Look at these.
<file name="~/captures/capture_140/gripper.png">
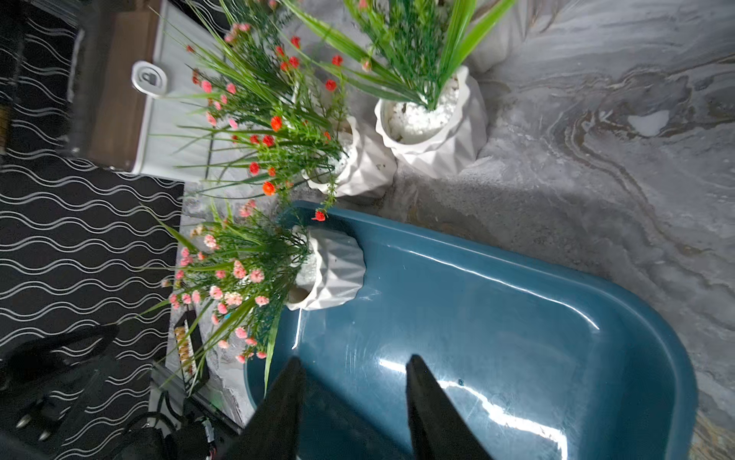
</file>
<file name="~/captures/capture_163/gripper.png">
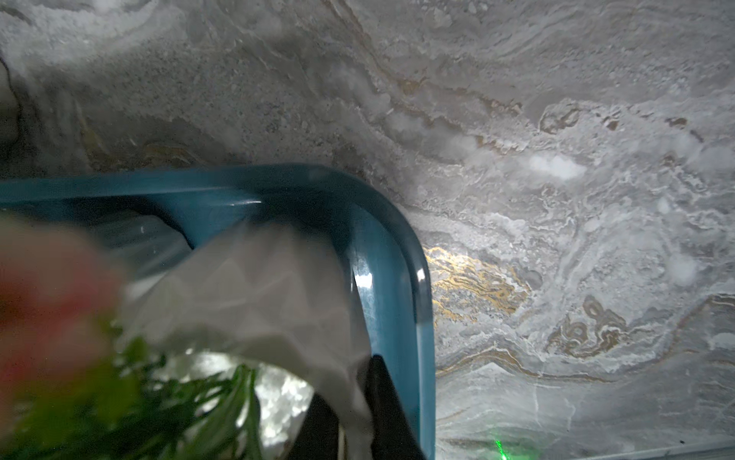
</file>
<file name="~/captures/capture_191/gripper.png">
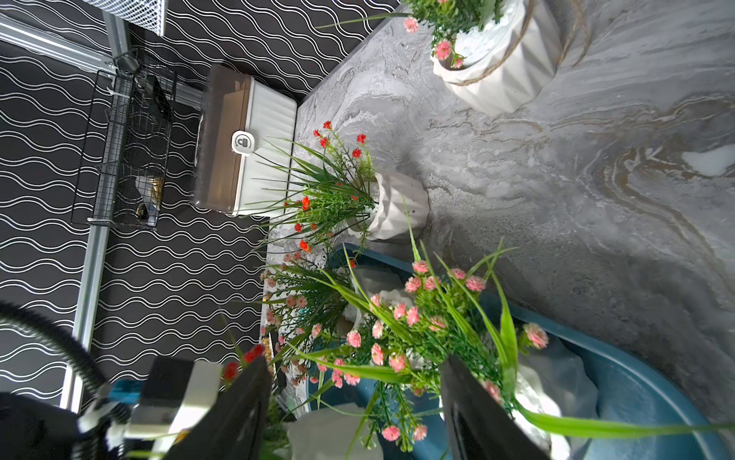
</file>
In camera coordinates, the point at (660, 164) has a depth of 181 mm.
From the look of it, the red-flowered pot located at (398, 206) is 298 mm from the camera.
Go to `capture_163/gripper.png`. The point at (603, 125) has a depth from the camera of 150 mm.
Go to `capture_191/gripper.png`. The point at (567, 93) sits 228 mm from the camera.
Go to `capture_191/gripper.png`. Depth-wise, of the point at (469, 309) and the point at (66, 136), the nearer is the point at (469, 309).
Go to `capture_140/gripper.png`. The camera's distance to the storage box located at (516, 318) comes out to 230 mm.
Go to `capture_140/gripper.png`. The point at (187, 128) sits 534 mm from the camera.
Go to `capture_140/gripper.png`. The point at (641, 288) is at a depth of 189 mm.
